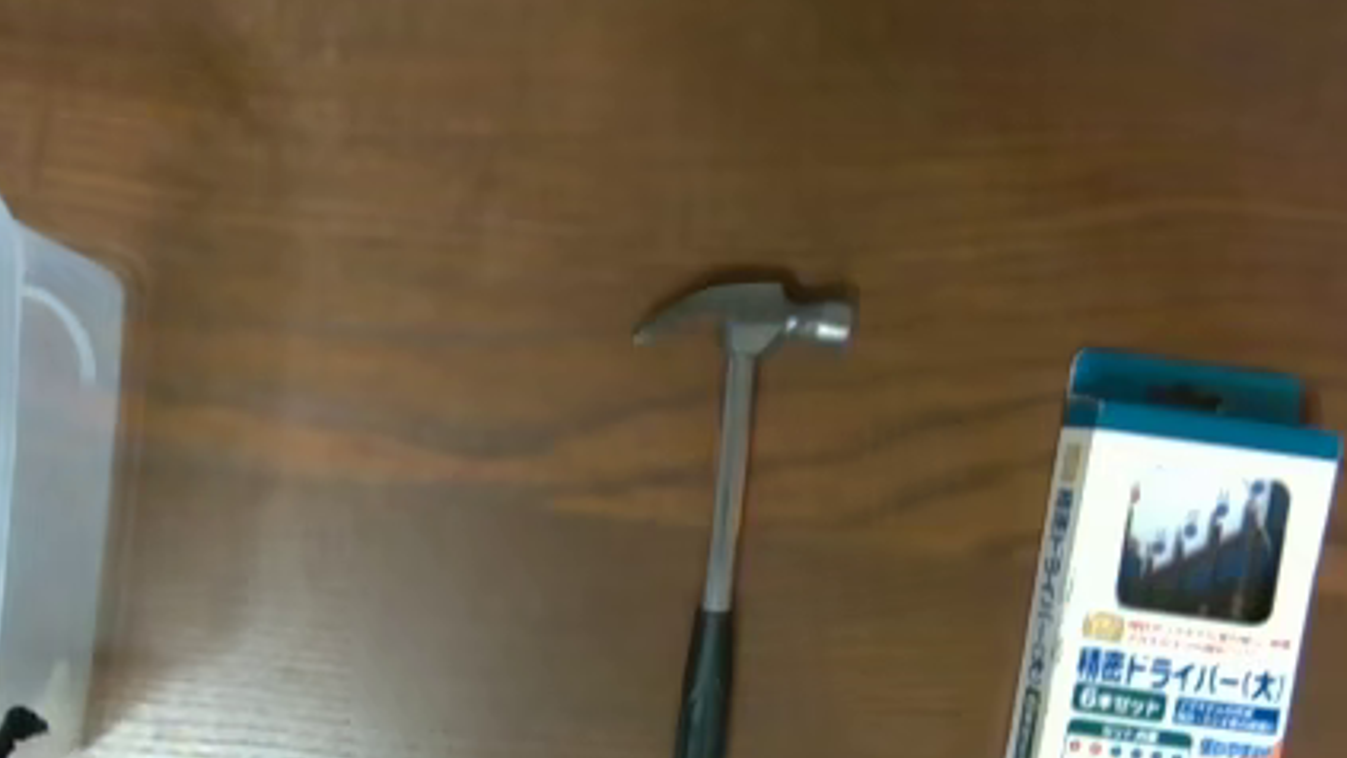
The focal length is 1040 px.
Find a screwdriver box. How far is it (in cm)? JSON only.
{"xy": [1195, 476], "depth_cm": 31.0}
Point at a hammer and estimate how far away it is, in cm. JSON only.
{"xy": [762, 316], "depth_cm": 31.4}
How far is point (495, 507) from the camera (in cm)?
33.1
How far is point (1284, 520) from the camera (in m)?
0.31
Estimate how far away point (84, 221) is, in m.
0.32
